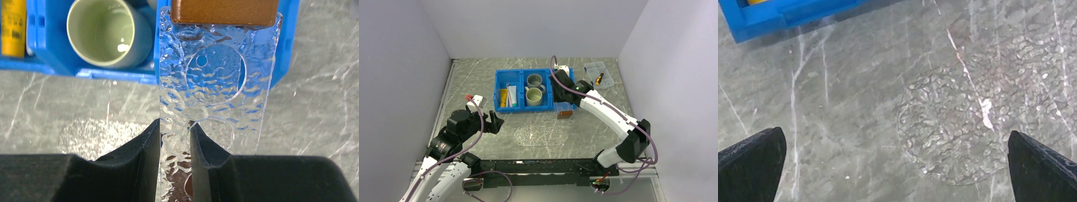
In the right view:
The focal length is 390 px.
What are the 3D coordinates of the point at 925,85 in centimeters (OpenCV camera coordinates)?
(2.8, -1.5, 38.6)

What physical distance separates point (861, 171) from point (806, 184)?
4.9 centimetres

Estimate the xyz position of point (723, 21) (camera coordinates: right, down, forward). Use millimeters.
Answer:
(-156, -72, 355)

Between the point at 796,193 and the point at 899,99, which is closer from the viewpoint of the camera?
the point at 796,193

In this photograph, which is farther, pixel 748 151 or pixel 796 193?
pixel 796 193

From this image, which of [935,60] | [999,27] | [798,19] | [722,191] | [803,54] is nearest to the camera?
[722,191]

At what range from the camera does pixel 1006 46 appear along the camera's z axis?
0.42 metres

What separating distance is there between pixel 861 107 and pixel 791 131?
0.214 feet

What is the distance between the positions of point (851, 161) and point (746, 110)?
0.10 meters

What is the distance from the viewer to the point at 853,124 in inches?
14.25

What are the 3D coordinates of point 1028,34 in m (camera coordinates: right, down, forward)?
(0.144, -0.073, 0.426)

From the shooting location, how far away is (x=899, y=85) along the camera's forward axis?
38.0 centimetres

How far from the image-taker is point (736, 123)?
339 mm

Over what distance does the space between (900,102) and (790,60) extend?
109mm

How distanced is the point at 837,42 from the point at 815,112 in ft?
0.23

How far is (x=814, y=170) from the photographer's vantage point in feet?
1.14

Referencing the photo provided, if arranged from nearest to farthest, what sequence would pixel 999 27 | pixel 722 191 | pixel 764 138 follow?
pixel 722 191, pixel 764 138, pixel 999 27

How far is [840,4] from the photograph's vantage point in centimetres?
34.4

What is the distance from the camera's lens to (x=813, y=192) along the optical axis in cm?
34.2

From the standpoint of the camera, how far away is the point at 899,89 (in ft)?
1.24

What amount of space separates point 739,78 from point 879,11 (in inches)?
5.73

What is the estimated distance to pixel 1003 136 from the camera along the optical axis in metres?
0.39

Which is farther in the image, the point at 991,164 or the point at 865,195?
the point at 991,164
